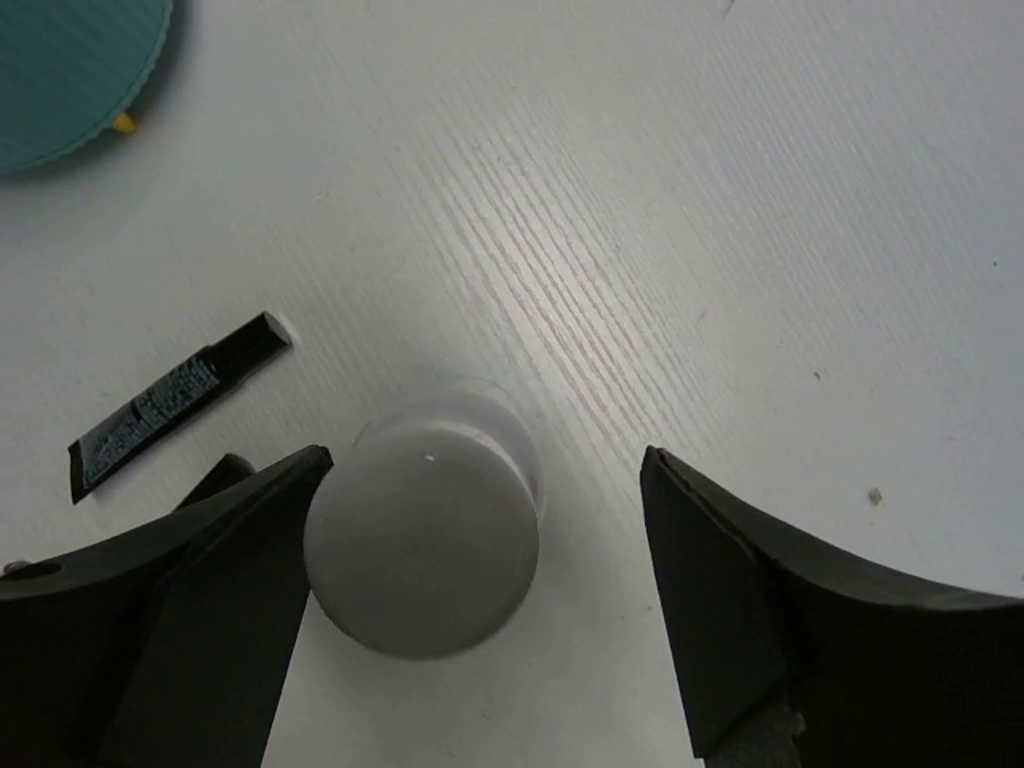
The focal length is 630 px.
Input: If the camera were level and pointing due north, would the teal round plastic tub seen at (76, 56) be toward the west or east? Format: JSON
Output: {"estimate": "west"}
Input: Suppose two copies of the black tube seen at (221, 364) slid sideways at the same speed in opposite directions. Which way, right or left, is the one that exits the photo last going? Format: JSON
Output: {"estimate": "right"}
